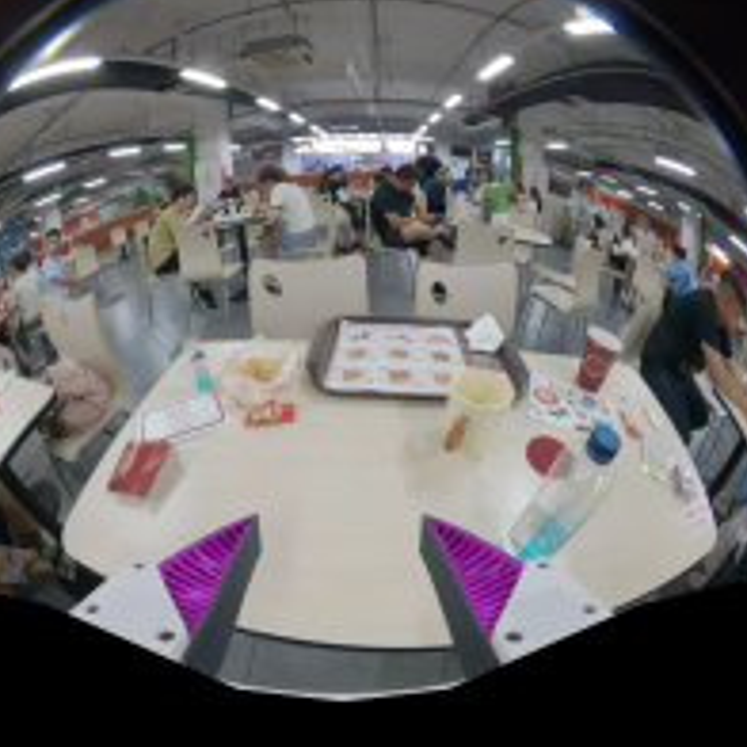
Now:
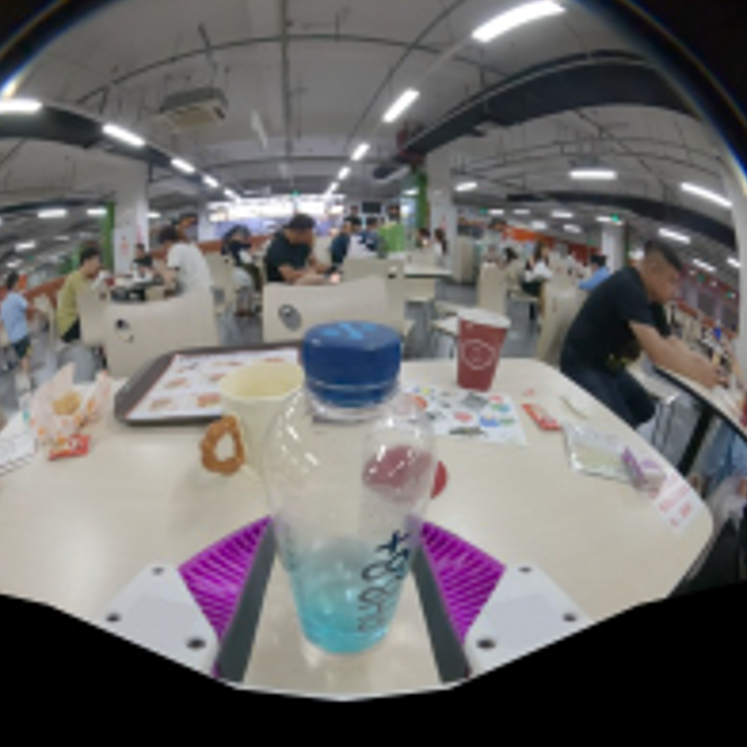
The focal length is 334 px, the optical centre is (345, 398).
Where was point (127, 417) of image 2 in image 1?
[325, 386]
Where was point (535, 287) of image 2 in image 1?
[621, 262]
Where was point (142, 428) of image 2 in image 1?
[342, 398]
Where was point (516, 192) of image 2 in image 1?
[604, 159]
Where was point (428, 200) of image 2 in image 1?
[521, 154]
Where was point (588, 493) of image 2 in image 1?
[648, 490]
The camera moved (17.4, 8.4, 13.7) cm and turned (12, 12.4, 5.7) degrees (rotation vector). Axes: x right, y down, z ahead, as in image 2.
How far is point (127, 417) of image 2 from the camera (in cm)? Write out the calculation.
Same point in image 1: (325, 386)
Lens distortion: too large to triangulate
Estimated depth ≈ 42.7 cm
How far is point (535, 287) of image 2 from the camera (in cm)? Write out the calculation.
Same point in image 1: (621, 262)
Lens distortion: too large to triangulate
Estimated depth ≈ 368.0 cm
